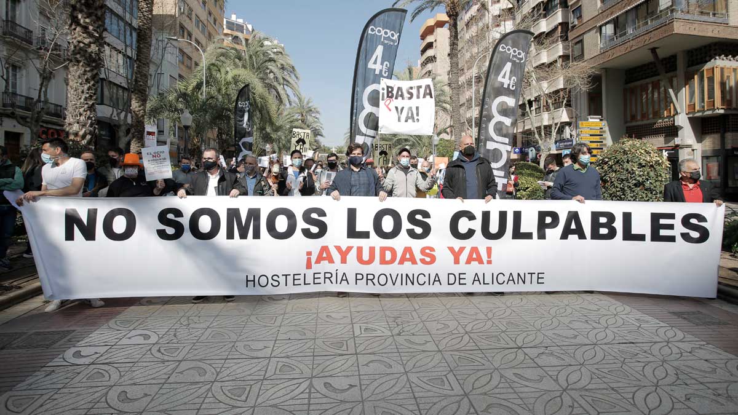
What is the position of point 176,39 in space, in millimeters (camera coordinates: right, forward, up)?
(-10332, 25922, 8997)

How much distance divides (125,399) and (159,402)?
0.87ft

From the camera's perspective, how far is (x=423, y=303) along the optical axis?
5.77 m

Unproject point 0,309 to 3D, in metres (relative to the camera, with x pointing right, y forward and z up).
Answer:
(-4.21, 5.53, -1.17)

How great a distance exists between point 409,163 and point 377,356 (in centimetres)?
395

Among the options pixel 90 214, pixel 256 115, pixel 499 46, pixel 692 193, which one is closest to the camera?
pixel 90 214

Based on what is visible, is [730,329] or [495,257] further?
[495,257]

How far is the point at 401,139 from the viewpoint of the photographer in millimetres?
53531

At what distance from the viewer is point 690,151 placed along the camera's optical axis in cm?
2906

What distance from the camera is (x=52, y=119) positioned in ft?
102

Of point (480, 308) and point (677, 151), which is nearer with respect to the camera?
point (480, 308)

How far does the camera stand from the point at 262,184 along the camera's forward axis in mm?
8188

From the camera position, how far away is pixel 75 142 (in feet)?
34.3

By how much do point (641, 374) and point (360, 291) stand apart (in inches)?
122

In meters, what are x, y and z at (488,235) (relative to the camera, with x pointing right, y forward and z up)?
(1.48, 6.03, -0.35)

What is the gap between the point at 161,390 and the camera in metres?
3.46

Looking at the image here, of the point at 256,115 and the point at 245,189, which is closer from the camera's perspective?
the point at 245,189

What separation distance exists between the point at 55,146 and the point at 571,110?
43229mm

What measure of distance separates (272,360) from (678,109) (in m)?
32.5

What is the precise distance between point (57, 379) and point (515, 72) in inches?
361

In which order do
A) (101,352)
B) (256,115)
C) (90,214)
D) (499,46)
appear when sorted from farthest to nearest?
(256,115)
(499,46)
(90,214)
(101,352)

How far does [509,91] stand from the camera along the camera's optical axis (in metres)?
9.85

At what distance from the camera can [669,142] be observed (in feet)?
101
